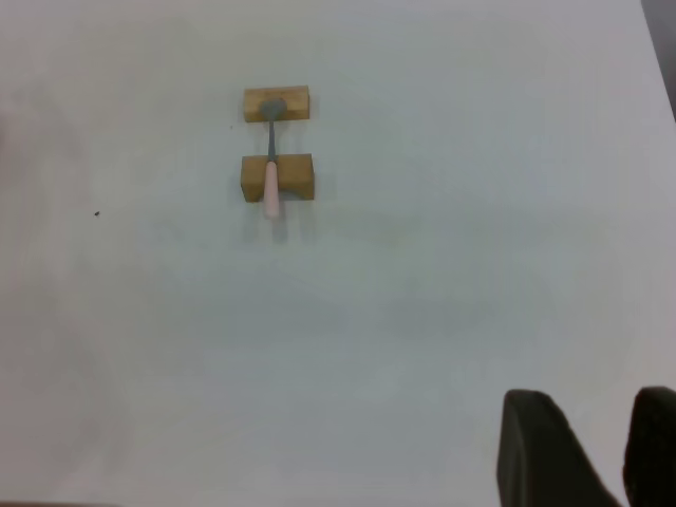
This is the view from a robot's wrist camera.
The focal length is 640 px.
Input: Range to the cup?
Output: Can't see any cup.
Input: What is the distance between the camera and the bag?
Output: Not in view.
Input: Measure how far pixel (623,294) and the spoon located at (271,165) are from each other.
Output: 298 mm.
